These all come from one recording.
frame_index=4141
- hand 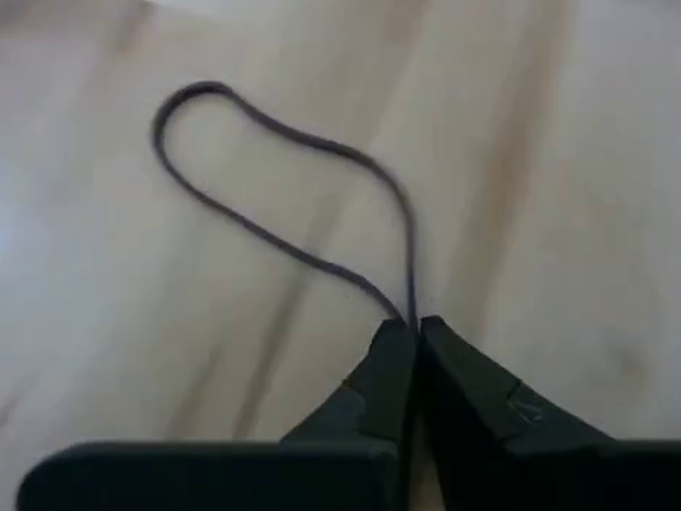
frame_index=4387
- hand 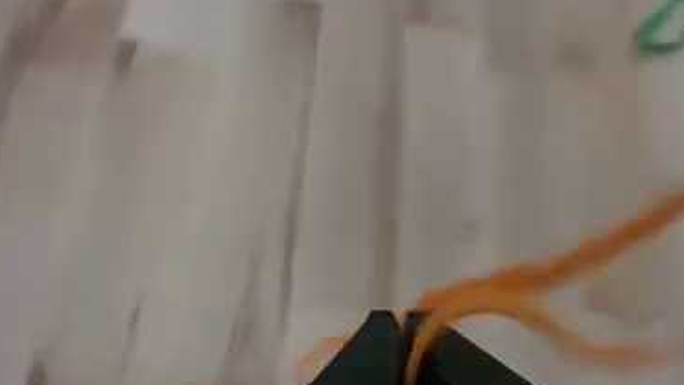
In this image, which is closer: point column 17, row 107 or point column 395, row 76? Point column 17, row 107
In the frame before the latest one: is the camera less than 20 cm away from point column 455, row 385 Yes
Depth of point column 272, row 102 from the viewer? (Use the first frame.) 12.2 cm
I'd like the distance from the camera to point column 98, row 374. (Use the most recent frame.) 20.8 cm
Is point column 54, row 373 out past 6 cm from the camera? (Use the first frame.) Yes
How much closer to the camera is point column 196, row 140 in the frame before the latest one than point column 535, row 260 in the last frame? 14.6 cm
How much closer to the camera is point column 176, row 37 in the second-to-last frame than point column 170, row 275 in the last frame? 9.8 cm
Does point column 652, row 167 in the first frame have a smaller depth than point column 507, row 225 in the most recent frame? Yes
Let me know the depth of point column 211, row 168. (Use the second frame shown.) 25.2 cm
